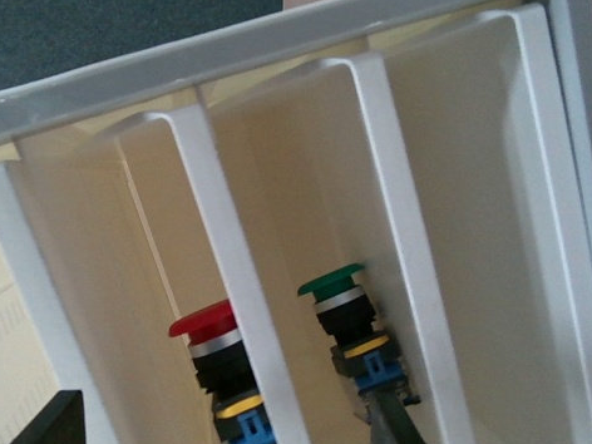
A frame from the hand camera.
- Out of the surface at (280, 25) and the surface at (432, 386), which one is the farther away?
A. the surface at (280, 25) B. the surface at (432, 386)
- B
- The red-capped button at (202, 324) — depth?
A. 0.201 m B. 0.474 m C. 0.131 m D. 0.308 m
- A
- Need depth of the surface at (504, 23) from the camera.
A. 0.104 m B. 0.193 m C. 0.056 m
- B
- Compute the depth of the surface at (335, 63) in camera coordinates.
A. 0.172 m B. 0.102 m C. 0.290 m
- A
